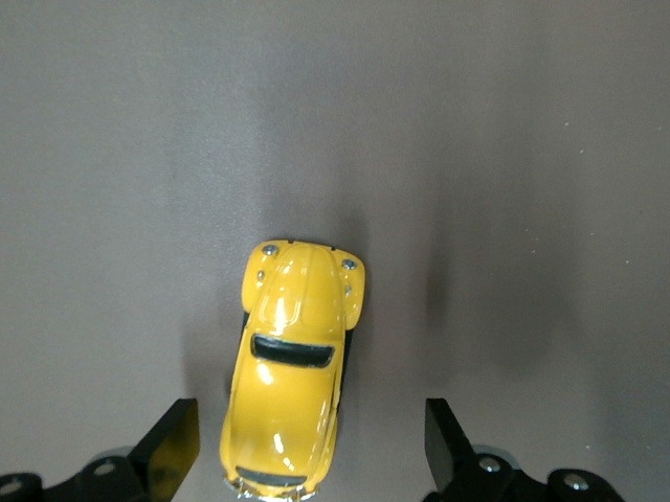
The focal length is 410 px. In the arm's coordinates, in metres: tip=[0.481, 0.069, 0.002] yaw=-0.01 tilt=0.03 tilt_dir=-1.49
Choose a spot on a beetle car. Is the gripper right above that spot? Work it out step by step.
Beetle car: pixel (294, 357)
Where the gripper would land: (312, 408)
Error right in the image ≈ -0.005 m
Error up in the image ≈ 0.029 m
Image right, in the arm's axes = (cos(yaw), sin(yaw)) = (cos(-0.01), sin(-0.01)) = (1.000, -0.010)
Image up, in the arm's axes = (-sin(yaw), cos(yaw)) = (0.010, 1.000)
Move = error right × image right + error up × image up = -0.005 × (1.000, -0.010) + 0.029 × (0.010, 1.000) = (-0.005, 0.029) m
Goal = tip + move = (0.481, 0.069) + (-0.005, 0.029) = (0.476, 0.098) m
Distance to move = √((-0.005)² + 0.029²) = 0.029 m
Lined up (within 0.02 m)? 0.029 ≥ 0.02, so no
